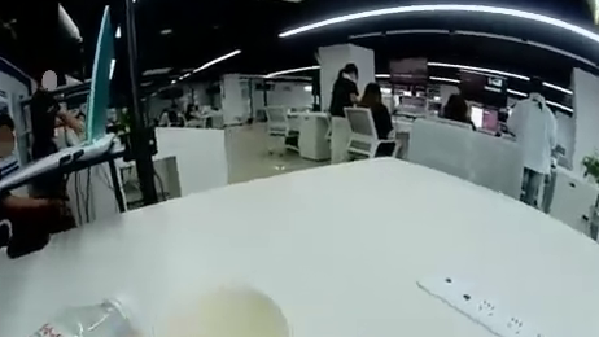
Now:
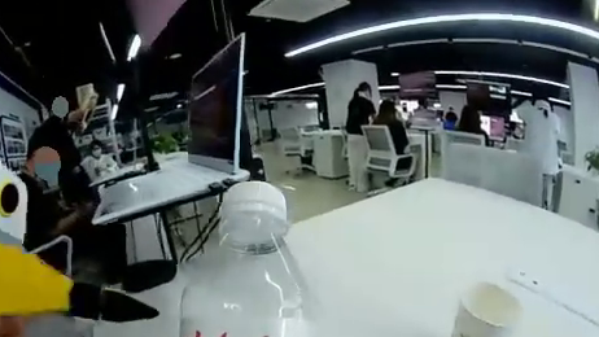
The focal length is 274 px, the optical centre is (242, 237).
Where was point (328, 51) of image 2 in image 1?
[323, 33]
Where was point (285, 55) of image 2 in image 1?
[279, 35]
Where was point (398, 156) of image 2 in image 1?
[379, 140]
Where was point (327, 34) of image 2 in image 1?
[321, 16]
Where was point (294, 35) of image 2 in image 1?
[287, 15]
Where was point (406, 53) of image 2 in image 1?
[405, 42]
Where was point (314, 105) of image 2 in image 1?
[309, 88]
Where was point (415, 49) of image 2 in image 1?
[413, 38]
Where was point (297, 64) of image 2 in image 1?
[291, 45]
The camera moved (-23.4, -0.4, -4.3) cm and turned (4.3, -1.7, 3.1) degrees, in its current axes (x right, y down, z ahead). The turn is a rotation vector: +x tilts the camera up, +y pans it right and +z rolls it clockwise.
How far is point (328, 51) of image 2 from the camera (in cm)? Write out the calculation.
In image 1: (323, 33)
Lens distortion: too large to triangulate
Estimated depth ≈ 417.0 cm
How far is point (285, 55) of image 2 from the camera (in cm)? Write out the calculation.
In image 1: (279, 35)
Lens distortion: too large to triangulate
Estimated depth ≈ 444.2 cm
